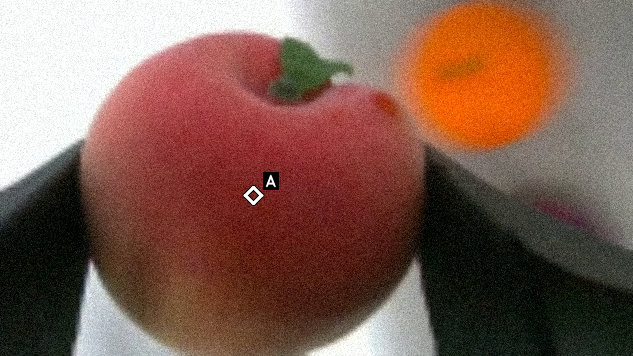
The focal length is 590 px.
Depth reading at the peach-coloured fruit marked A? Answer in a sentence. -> Relative to the camera, the peach-coloured fruit marked A sits at a depth of 95 millimetres.
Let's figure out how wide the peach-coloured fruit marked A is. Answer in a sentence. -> The physical width of the peach-coloured fruit marked A comes out to 65 millimetres.
